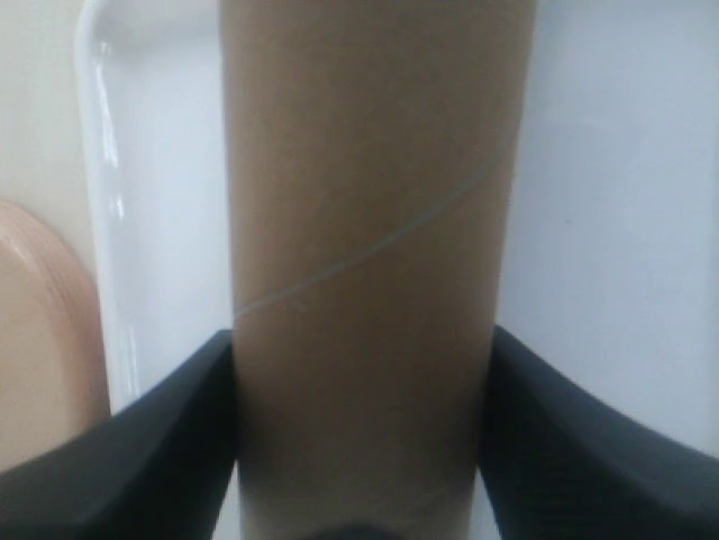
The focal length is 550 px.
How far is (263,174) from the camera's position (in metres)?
0.087

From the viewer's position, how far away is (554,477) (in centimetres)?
8.3

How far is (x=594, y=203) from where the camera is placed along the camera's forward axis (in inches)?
5.14

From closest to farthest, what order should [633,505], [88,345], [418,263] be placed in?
[633,505]
[418,263]
[88,345]

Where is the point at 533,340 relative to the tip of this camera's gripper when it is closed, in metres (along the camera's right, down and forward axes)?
(0.043, -0.008, 0.023)

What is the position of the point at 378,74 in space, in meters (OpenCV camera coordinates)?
(0.003, -0.024, 0.080)

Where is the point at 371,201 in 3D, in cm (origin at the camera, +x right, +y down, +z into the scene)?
(0.2, -0.7, 8.4)

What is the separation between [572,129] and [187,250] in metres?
0.122

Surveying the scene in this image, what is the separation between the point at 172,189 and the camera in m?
0.181

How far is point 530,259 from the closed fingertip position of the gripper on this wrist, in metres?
0.054

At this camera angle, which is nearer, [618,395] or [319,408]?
[319,408]

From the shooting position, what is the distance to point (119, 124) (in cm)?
18.2

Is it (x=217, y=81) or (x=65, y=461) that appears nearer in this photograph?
(x=65, y=461)

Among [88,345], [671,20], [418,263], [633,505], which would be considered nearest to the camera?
[633,505]

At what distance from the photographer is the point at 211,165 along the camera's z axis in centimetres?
17.3

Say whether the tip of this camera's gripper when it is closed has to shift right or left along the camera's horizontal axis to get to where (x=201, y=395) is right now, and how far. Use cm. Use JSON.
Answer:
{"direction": "left", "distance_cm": 2.8}

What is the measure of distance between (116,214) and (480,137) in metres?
0.140

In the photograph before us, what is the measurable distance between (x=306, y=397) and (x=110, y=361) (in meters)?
0.136

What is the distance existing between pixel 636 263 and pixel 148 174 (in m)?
0.147

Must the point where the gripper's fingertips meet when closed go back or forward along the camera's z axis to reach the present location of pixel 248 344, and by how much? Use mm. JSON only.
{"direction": "back", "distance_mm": 20}

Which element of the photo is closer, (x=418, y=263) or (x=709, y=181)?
(x=418, y=263)

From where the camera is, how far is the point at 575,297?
0.136 metres

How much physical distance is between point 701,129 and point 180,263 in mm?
151

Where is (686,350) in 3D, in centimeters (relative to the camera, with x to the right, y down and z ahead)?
(7.6, 2.4, 12.9)

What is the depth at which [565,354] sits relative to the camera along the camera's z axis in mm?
140

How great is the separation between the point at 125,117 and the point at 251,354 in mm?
118

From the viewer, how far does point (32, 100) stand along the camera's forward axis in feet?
0.644
